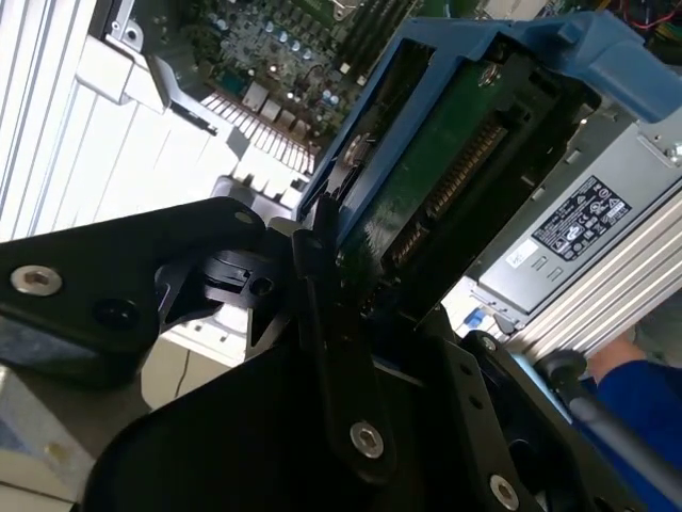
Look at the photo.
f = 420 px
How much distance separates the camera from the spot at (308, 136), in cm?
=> 43.9 centimetres
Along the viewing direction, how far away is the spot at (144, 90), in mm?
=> 292 millimetres
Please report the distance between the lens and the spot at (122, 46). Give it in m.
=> 0.277 metres
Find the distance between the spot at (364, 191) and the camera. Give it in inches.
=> 5.3 inches
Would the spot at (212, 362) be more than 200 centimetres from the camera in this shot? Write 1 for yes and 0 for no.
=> 0
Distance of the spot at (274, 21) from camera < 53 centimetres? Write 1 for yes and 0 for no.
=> 1
